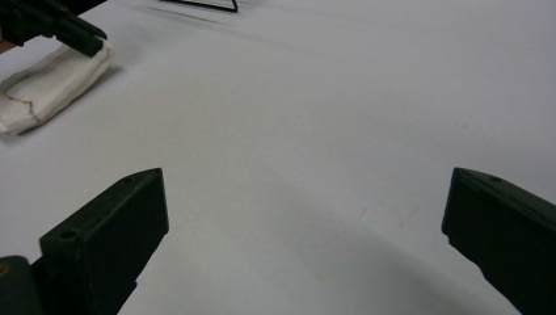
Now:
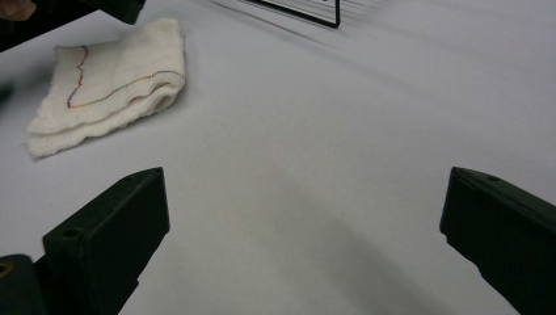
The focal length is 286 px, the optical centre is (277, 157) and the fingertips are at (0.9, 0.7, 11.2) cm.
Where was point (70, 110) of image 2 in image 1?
[11, 104]
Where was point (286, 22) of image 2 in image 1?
[194, 13]
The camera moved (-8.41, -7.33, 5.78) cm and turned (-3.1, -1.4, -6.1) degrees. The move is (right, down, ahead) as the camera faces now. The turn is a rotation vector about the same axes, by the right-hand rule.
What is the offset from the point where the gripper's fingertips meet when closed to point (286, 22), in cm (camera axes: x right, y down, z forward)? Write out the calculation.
Same point in image 1: (194, 13)
Lens distortion: small
Without the rotation = (194, 13) rotated by (3.1, 1.4, 6.1) degrees = (216, -14)
Parallax in x = 216 − 286 = -70 px
Pixels from centre = 216 − 277 = -61 px
Depth = (focal length × move right − pixels from centre × move ahead) / parallax = (286 × (-8.41) − (-61) × 5.78) / (-70) = (-2405.26 − (-352.58)) / (-70) = -2052.68 / (-70) = 29.3 cm
Right of the camera = (x − centre x) × depth / focal length = (286 − 277) × 29.3 / 286 = 0.9 cm
Down from the camera = (y − centre y) × depth / focal length = (22 − 157) × 29.3 / 286 = -13.8 cm
From the fingertips = (right, down, depth) − fingertips = (0.9, -13.8, 29.3) − (0.9, 0.7, 11.2) = (0.0, -14.5, 18.1) cm
Would closing now pinch that exact spot? no
